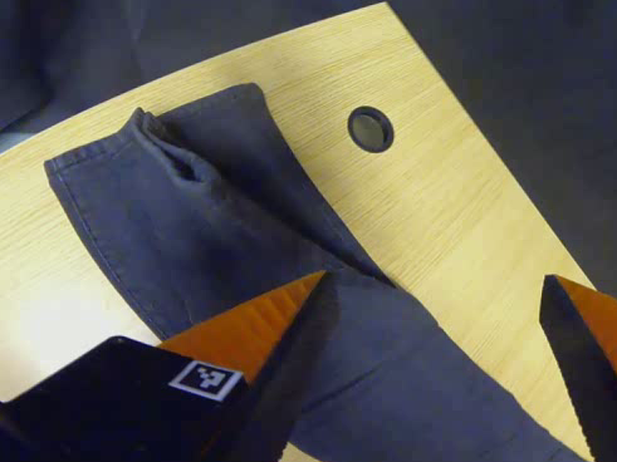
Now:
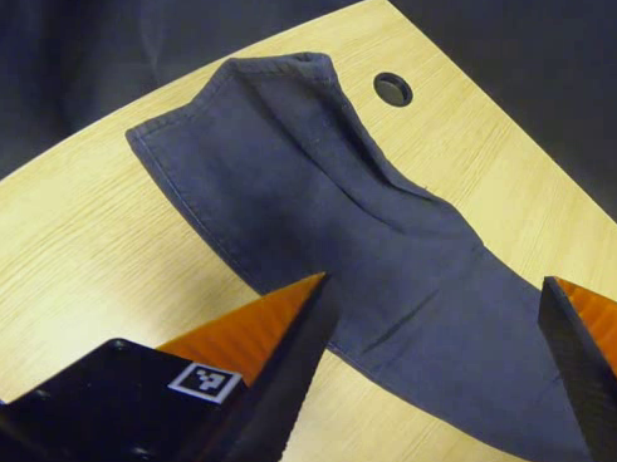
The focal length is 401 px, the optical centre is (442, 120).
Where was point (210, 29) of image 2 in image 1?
[194, 14]
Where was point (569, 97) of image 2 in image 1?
[579, 166]
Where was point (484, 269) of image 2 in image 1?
[432, 350]
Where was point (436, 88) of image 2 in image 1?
[426, 129]
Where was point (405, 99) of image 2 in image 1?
[384, 143]
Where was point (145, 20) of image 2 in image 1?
out of view
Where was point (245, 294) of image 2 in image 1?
hidden
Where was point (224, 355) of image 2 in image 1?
on the gripper
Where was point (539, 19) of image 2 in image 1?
[563, 73]
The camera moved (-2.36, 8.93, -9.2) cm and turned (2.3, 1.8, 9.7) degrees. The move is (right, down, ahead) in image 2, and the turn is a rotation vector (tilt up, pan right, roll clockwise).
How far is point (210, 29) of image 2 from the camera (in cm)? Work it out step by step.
Same point in image 1: (194, 14)
Lens distortion: too large to triangulate
Estimated depth ~ 66.2 cm
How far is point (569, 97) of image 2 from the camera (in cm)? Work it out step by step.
Same point in image 1: (579, 166)
Lens distortion: too large to triangulate
Estimated depth ~ 54.3 cm
